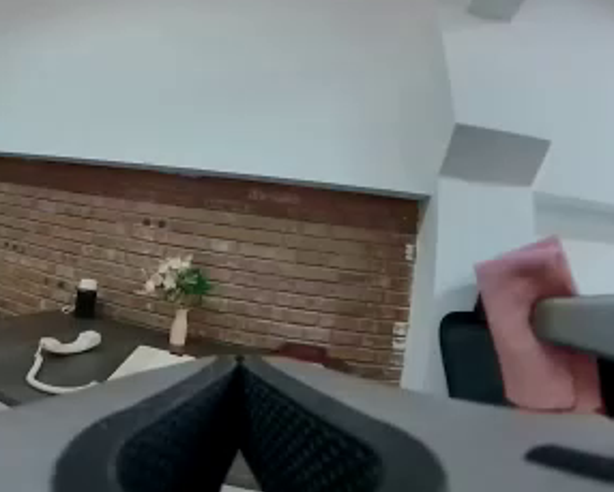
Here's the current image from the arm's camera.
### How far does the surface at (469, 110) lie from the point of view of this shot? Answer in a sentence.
Looking through the camera, the surface at (469, 110) is about 101.6 cm away.

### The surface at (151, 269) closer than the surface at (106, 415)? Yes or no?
No

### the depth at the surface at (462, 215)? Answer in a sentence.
The surface at (462, 215) sits 115.8 cm from the camera.

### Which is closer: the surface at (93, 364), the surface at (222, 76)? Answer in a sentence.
Checking the surface at (93, 364) against the surface at (222, 76), the one with less depth is the surface at (93, 364).

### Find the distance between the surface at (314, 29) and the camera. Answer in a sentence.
In this image, the depth of the surface at (314, 29) is roughly 123.0 cm.

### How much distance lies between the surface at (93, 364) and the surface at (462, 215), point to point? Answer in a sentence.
In the real scene, the surface at (93, 364) and the surface at (462, 215) are separated by 127.0 cm, point to point.

